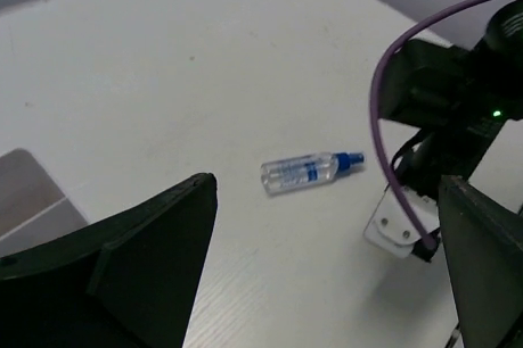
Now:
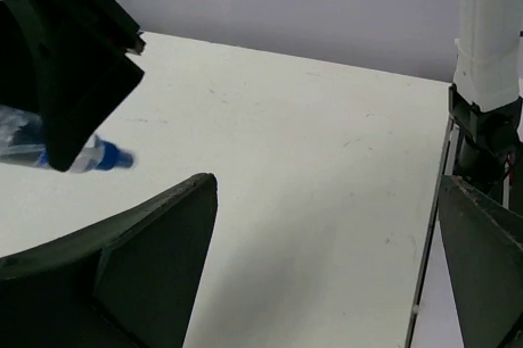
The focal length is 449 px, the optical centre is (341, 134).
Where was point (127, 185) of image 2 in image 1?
[221, 96]
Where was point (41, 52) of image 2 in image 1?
moved
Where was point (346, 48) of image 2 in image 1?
[470, 34]
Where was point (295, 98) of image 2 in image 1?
hidden
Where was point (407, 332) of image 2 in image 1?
out of view
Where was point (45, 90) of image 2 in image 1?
moved
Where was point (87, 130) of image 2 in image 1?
moved
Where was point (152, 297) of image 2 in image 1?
on the gripper
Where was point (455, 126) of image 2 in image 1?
out of view
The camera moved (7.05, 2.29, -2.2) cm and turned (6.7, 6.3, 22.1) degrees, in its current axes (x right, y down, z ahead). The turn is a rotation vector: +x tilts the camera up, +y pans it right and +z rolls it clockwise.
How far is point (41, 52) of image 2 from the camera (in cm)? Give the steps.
Match in image 1: it moved, so can't triangulate
Estimated depth ~ 23.6 cm
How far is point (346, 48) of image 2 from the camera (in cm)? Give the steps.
Match in image 1: (470, 34)
Lens distortion: small
With the camera's turn undone = (470, 34) rotated by (-6.7, -6.3, -22.1) degrees = (382, 58)
Parallax in x = 382 - 346 = 36 px
Pixels from centre = 382 - 341 = 41 px
Depth = (focal length * move right - pixels from centre * move ahead) / parallax = (449 * 7.05 - 41 * (-2.2)) / 36 = (3165.45 - (-90.2)) / 36 = 3255.65 / 36 = 90.4 cm
